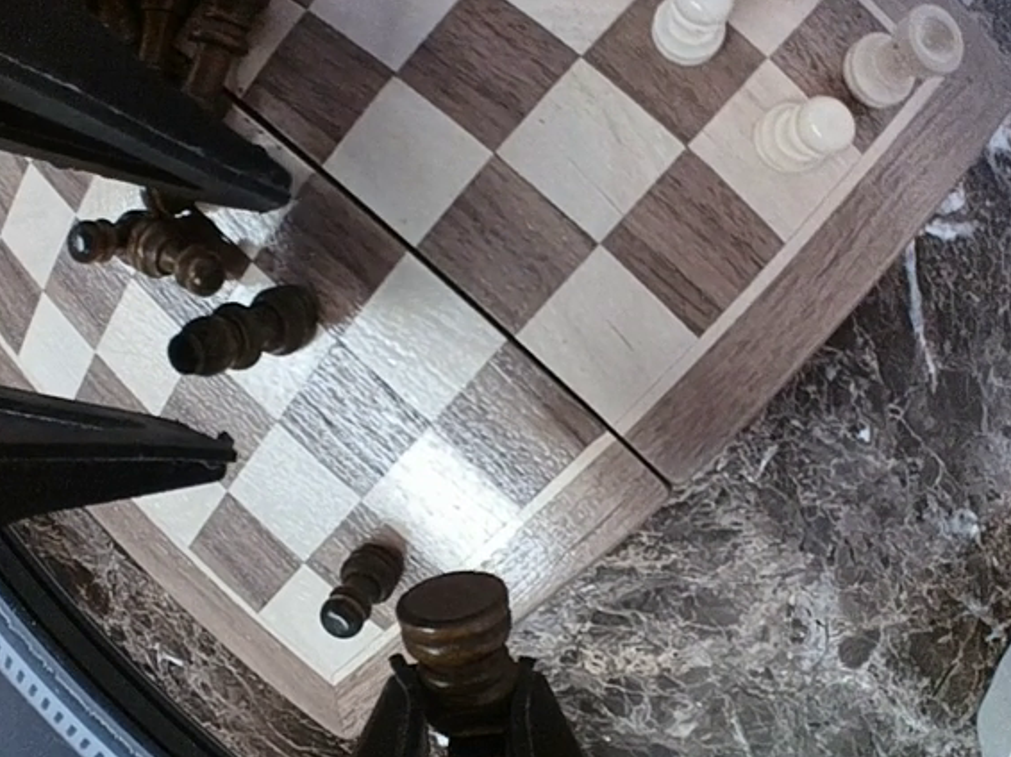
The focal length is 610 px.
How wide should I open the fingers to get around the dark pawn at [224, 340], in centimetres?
Somewhere near 1.3 cm.
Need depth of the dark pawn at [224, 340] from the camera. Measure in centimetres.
It's 11.6 cm away.
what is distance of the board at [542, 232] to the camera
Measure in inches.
I'd say 5.2 in.
